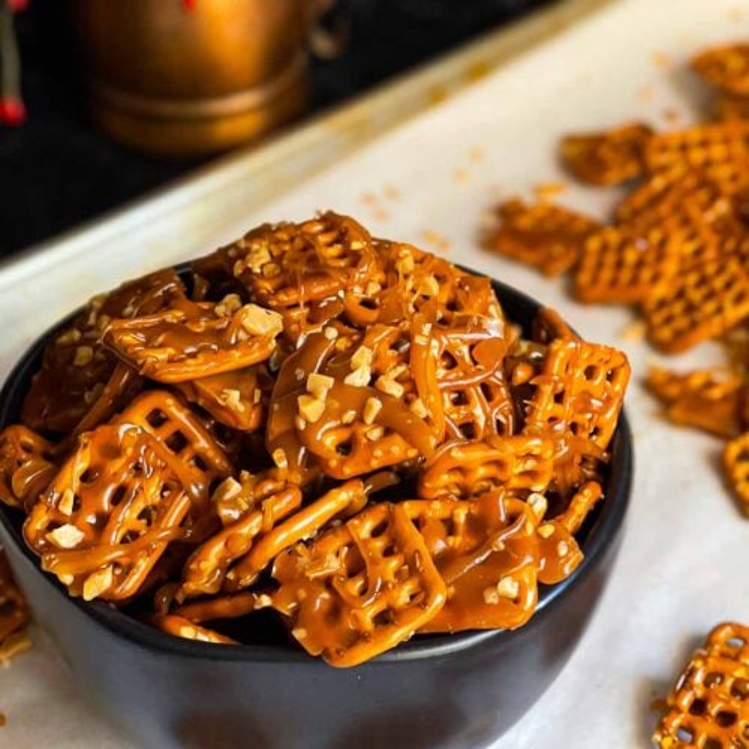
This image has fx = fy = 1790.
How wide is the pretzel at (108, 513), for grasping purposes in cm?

3.3 centimeters.

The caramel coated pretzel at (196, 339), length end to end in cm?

3.3 centimeters.

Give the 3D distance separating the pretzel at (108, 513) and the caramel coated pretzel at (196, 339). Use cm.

3.7 centimeters.

